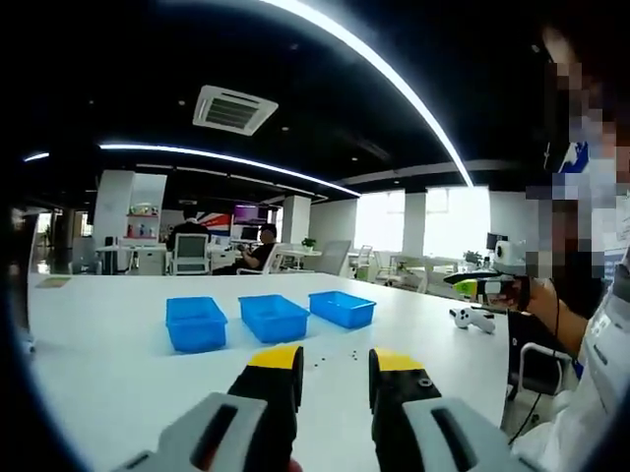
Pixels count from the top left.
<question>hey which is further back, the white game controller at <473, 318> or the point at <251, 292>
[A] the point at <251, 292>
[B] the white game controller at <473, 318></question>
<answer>[A] the point at <251, 292></answer>
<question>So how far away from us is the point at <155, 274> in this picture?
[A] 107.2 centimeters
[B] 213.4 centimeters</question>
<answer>[B] 213.4 centimeters</answer>
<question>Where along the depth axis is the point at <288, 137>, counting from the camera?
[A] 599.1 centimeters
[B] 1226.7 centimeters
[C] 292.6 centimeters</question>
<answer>[C] 292.6 centimeters</answer>
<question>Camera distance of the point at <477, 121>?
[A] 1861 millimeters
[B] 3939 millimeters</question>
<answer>[A] 1861 millimeters</answer>
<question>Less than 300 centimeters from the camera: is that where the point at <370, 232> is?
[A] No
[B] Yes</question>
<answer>[A] No</answer>
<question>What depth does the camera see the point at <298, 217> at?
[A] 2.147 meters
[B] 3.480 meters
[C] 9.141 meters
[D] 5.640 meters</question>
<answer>[D] 5.640 meters</answer>
